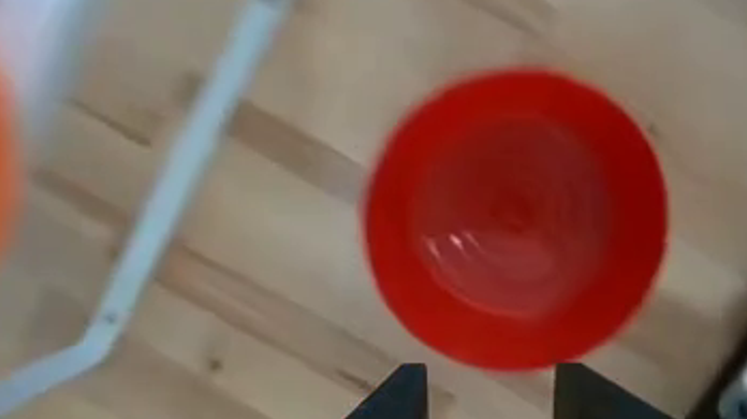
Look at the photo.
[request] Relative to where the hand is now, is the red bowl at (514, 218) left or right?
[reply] right
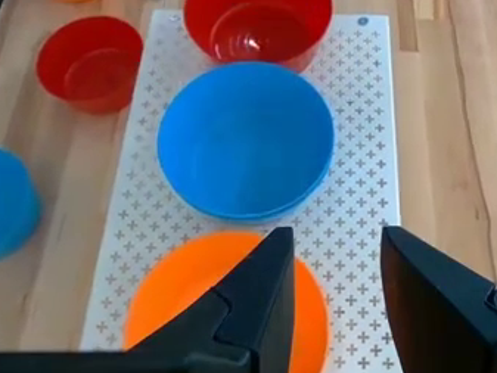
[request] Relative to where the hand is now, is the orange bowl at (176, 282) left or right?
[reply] left
